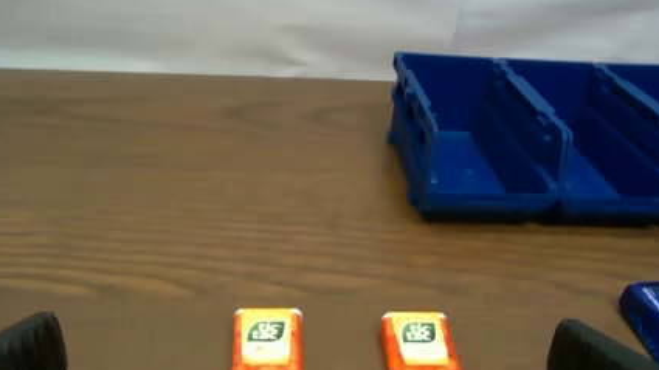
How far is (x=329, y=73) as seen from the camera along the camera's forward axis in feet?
1.970

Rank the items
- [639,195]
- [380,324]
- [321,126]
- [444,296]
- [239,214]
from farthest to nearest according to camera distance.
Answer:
[321,126] → [639,195] → [239,214] → [444,296] → [380,324]

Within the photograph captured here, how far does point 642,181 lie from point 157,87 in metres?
0.482

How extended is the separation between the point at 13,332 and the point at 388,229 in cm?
32.0

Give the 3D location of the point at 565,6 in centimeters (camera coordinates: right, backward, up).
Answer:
(26.8, -58.0, 20.4)

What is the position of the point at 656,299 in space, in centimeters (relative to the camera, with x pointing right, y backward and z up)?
(19.6, -31.7, -6.9)

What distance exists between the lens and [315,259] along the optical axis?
0.355 m

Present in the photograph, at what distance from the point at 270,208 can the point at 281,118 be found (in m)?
0.151

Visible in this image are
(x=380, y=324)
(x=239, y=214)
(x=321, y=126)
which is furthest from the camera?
(x=321, y=126)

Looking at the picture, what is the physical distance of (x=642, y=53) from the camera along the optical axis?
62.4cm

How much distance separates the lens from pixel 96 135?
46.2 centimetres

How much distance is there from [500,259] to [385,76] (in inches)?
12.03

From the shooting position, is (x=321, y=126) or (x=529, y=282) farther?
(x=321, y=126)

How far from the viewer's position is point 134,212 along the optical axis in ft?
1.239

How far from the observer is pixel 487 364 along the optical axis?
0.298 m

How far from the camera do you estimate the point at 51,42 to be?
0.544 m

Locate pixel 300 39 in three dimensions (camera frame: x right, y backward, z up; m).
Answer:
(-0.034, -0.572, 0.168)

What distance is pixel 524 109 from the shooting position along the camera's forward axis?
412 mm

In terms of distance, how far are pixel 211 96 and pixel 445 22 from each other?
0.916ft

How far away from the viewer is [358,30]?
57.2 cm

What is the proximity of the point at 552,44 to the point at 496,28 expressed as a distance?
0.244 ft

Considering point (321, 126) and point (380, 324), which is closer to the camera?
point (380, 324)

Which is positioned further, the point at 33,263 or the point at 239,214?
the point at 239,214
